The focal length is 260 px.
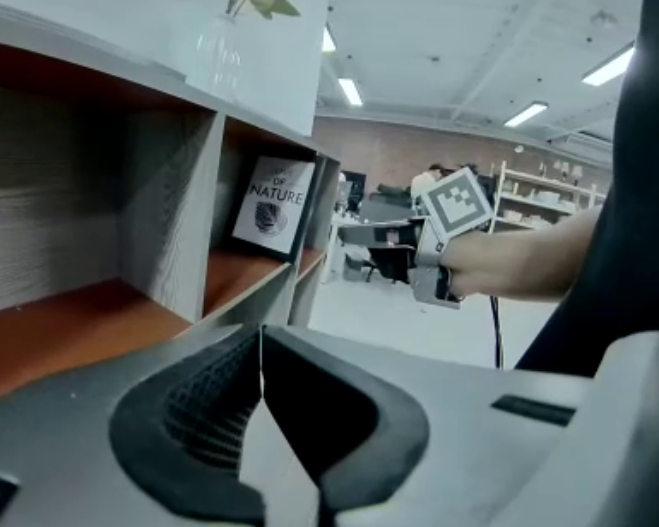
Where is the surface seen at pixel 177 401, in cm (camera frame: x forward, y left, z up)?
(6.5, 4.1, -4.2)

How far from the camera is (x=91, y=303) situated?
198mm

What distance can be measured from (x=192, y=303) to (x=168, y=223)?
83 mm

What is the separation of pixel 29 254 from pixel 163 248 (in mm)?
135

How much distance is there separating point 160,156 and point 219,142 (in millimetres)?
70

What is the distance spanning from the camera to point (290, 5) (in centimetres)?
22.0

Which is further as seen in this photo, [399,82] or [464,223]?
[399,82]

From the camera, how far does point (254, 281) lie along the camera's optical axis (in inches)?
14.38

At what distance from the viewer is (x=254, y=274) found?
387 millimetres

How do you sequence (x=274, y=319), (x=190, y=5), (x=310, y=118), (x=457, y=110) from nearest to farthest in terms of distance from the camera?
(x=190, y=5) < (x=274, y=319) < (x=310, y=118) < (x=457, y=110)

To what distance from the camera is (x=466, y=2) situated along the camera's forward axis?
158.8 centimetres

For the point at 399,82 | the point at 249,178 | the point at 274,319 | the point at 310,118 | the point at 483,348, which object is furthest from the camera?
the point at 399,82

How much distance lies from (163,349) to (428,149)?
6.035 metres

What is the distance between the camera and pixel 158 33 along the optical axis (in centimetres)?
17.7

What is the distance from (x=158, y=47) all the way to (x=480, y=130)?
609.4 centimetres

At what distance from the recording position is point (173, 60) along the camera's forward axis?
0.215 meters

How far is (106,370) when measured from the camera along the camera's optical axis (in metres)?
0.061

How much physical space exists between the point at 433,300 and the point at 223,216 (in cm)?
37.1

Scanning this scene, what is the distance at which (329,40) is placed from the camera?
73.07 inches

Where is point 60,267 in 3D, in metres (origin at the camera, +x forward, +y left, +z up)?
(0.178, 0.266, -0.022)

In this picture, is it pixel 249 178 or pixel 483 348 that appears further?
pixel 483 348

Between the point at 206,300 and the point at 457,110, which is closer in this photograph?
the point at 206,300

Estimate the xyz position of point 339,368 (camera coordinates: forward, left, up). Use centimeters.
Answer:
(8.5, -0.4, -3.4)
